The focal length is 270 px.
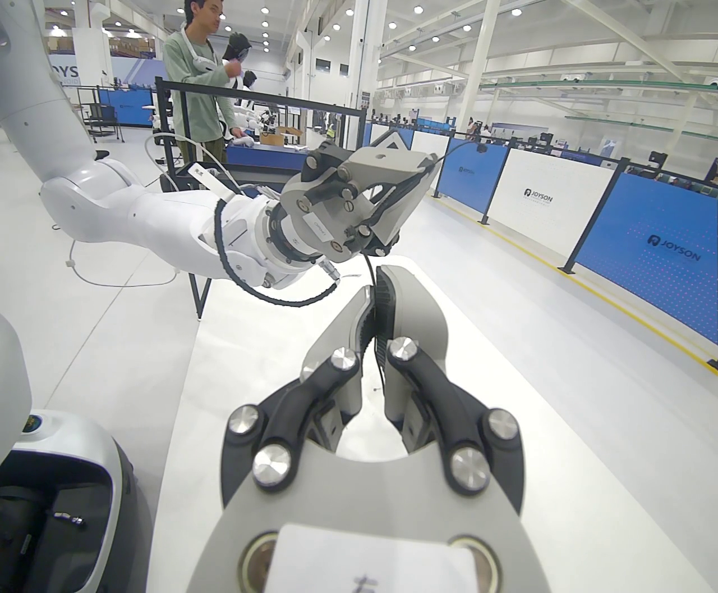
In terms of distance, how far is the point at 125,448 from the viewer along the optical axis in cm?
90.7

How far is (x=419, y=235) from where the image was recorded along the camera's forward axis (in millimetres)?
3465

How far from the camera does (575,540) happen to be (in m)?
0.303

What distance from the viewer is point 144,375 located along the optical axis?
46.51 inches

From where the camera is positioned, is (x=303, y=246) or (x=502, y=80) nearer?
(x=303, y=246)

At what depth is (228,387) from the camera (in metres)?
0.414

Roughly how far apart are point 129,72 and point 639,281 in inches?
359.54

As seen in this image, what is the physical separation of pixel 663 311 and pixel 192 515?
344.8 cm

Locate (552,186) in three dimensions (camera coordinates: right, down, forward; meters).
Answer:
(2.261, -1.228, 3.203)

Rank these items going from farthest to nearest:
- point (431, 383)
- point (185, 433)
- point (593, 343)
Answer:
point (593, 343), point (185, 433), point (431, 383)

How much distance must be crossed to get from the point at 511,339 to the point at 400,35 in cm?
689.6

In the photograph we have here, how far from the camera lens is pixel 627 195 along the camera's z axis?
245.2 centimetres

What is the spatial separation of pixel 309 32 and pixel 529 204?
5.974m

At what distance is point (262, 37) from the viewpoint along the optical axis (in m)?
5.533

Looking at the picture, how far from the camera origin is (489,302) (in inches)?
90.20

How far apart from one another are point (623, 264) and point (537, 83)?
13.956 ft

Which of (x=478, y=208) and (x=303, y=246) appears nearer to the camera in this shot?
(x=303, y=246)

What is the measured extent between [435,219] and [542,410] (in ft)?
13.150

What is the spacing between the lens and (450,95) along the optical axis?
219.72 inches

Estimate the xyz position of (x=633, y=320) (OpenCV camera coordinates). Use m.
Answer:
(2.410, 0.292, 2.336)

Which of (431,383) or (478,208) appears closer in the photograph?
(431,383)

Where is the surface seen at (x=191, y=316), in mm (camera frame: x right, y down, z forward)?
(-1050, 173, 1566)

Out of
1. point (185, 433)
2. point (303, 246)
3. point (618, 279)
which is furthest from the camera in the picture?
point (618, 279)
